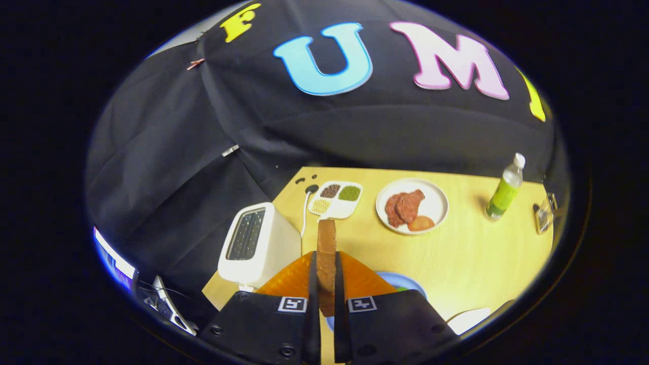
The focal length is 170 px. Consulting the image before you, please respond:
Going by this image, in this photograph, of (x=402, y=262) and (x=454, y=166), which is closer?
(x=402, y=262)

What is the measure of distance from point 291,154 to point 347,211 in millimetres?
516

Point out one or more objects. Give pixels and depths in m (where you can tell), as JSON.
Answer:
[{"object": "orange tray", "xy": [294, 276], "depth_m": 0.096}, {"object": "desk", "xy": [472, 253]}, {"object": "toaster", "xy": [256, 246], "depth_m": 0.273}, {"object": "leafy greens", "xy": [402, 289]}]

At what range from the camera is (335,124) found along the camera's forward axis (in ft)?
1.943

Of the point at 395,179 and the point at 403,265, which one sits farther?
the point at 395,179

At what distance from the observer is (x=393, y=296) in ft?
0.211

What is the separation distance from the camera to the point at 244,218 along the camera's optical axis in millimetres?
360

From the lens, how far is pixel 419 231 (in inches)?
13.72

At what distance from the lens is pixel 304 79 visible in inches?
18.54

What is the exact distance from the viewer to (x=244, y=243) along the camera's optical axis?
288 mm

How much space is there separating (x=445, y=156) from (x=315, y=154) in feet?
1.858

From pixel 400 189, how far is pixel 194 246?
104.0 centimetres

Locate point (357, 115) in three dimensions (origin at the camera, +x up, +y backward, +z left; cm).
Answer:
(29.5, -52.6, -10.2)

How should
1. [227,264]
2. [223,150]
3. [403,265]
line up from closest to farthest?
[227,264]
[403,265]
[223,150]

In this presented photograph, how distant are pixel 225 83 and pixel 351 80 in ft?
2.188

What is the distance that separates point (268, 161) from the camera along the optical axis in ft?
3.017

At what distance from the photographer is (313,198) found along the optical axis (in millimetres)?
564

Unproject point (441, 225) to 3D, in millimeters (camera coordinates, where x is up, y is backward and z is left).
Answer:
(-107, -348, -292)
